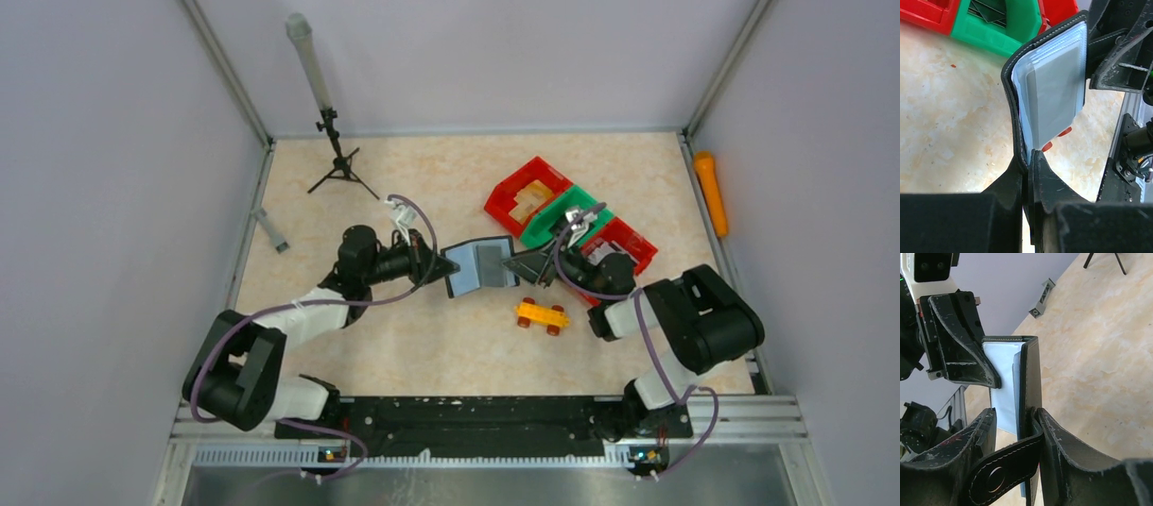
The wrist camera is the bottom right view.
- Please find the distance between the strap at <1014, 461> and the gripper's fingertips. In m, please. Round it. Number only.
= 0.06
